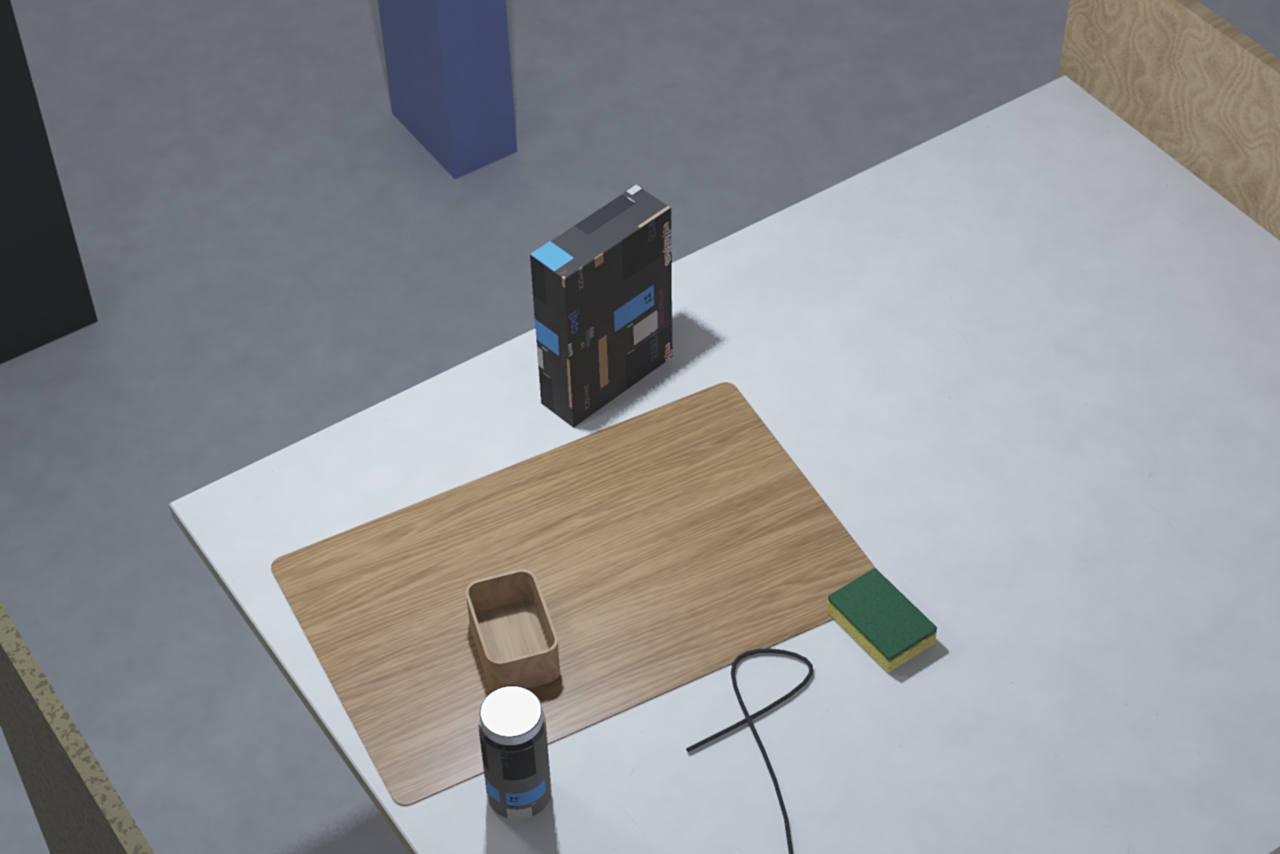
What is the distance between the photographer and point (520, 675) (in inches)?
91.19

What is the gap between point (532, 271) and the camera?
245.7 centimetres

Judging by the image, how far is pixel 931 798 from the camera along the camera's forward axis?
2.24 metres

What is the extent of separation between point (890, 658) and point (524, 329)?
1.77 m

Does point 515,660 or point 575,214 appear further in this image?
point 575,214

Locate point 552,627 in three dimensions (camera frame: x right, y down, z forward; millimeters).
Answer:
(-90, 206, 2323)

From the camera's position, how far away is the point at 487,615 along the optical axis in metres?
2.40

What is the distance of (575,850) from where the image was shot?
7.236ft

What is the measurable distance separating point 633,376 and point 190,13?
234.2 cm

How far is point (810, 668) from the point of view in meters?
2.34

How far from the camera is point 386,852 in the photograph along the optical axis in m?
3.26

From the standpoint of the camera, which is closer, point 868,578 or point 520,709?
point 520,709

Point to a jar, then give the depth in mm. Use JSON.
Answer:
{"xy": [515, 753], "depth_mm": 2141}

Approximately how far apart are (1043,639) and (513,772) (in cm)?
59.2

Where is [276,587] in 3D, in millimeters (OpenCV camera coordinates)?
(-392, 173, 2436)

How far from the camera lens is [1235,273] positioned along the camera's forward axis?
2.74 meters

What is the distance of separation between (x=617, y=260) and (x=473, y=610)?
1.378 ft

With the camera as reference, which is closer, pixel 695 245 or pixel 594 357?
pixel 594 357
